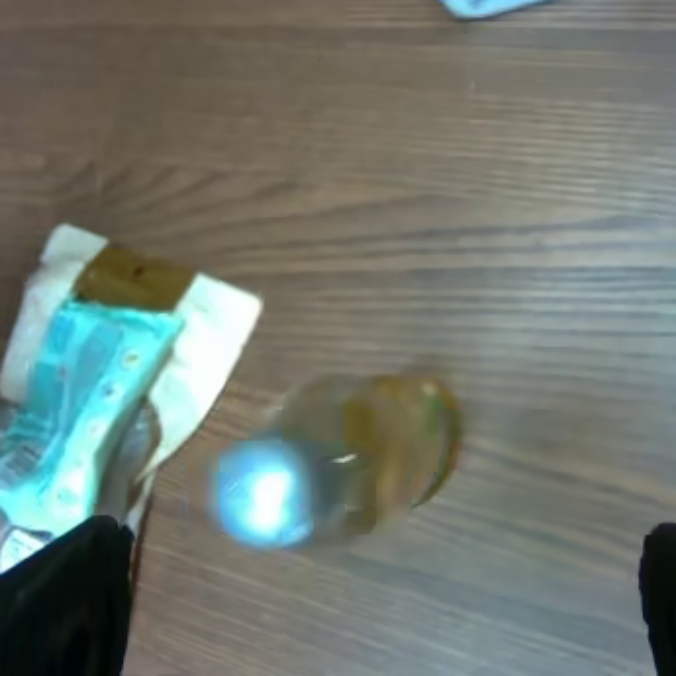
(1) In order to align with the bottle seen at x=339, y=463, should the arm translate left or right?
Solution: I'd say left.
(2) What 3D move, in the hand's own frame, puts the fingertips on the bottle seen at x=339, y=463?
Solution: Go 1.9 centimeters to the left, 4.6 centimeters down and 8.3 centimeters forward.
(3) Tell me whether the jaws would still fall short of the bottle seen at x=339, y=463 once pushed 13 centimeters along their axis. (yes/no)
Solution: No.
